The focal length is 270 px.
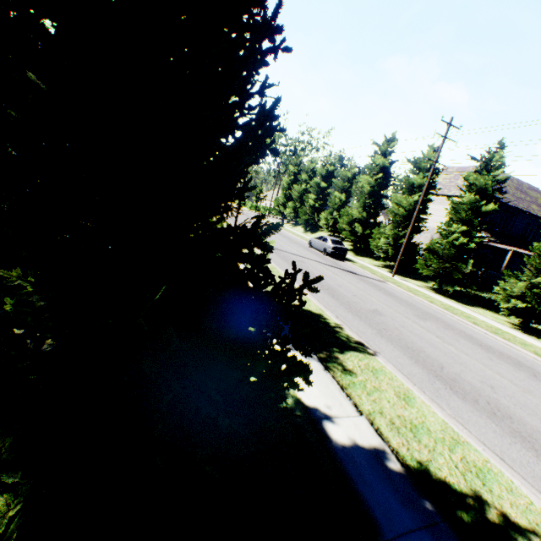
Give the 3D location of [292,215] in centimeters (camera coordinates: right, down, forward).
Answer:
(348, -894, 4366)

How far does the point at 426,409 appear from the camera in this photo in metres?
5.88

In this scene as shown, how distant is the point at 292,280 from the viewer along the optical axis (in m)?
3.58

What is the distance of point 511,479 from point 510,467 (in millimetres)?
575

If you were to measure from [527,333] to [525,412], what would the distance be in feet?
37.0

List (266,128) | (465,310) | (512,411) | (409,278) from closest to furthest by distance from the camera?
(266,128)
(512,411)
(465,310)
(409,278)

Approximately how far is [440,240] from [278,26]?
21015 mm

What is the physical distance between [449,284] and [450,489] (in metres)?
18.0

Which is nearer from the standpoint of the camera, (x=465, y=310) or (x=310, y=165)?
(x=465, y=310)

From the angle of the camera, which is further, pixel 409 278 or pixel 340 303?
pixel 409 278

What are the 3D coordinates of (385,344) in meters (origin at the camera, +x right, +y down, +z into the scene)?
(3.79, 2.45, 8.95)

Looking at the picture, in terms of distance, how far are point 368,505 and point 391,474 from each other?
2.48ft

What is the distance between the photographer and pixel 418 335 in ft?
34.7

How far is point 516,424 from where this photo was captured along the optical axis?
636 cm

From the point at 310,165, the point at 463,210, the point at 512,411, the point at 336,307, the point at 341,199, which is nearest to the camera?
the point at 512,411

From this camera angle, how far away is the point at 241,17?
3.04 m

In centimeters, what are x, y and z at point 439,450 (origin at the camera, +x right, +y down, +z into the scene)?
(300, 320, 482)

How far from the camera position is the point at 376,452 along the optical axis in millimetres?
4430

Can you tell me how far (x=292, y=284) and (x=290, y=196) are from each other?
47.3m

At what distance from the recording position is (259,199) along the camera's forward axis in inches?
2436

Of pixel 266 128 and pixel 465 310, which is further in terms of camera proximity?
pixel 465 310

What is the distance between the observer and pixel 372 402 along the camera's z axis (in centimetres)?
564

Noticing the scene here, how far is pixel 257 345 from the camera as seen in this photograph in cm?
277
